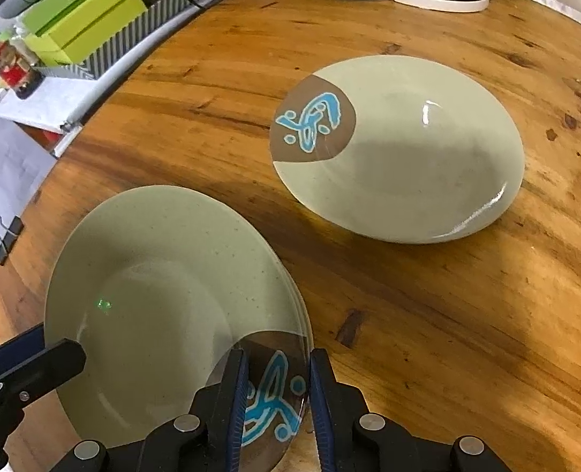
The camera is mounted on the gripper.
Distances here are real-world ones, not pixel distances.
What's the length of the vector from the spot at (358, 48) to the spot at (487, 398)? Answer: 10.7 inches
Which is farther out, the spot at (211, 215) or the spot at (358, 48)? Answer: the spot at (358, 48)
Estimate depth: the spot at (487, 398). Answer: 4.7 inches
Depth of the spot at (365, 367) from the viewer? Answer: 5.5 inches
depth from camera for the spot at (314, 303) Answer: 6.3 inches
